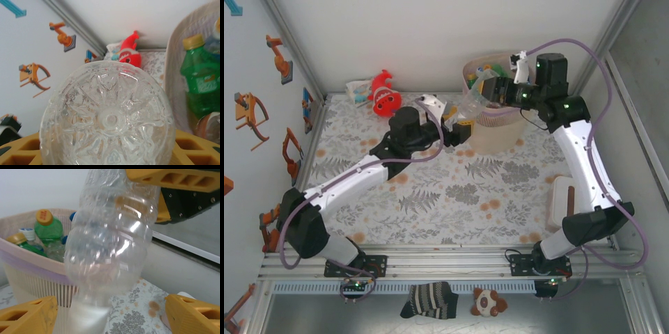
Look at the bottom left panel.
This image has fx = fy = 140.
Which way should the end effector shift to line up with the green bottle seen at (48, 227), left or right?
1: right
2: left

2

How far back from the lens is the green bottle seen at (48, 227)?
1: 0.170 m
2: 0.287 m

2

